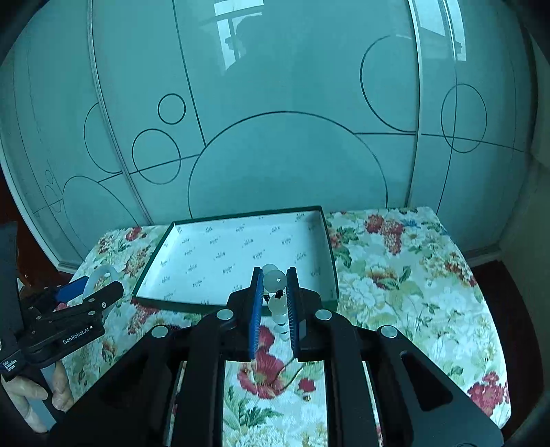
- So how far away from us is the point at (308, 281) in this picture? [centimetres]
- 31.2cm
- Quick one: the point at (289, 238) nearer the lens than the point at (296, 310)? Return a boolean.
- False
- How far off is the point at (131, 95) from whoever took this picture? [centimetres]
- 33.5cm
- The point at (324, 312): less than 10cm from camera? Return a boolean.
- True
